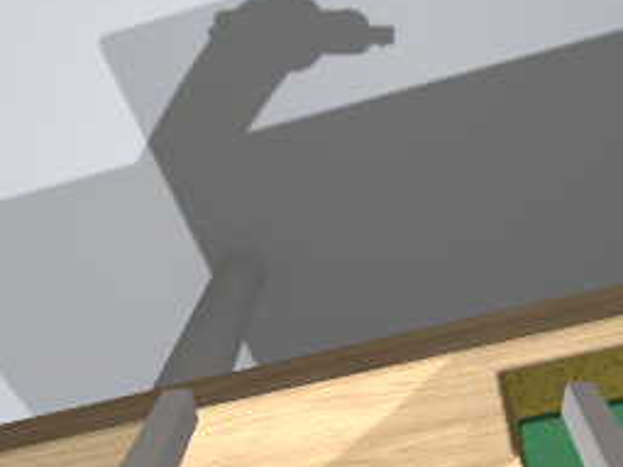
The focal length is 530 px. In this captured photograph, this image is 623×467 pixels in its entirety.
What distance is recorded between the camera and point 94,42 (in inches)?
35.05

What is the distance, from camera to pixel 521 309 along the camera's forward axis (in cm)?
26.7

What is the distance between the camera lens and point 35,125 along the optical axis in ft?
3.141

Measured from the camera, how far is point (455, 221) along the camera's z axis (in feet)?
3.082

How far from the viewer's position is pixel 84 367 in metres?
1.170

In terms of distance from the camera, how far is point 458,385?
0.856 feet

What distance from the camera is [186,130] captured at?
3.051 ft

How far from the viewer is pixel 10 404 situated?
123.4 centimetres
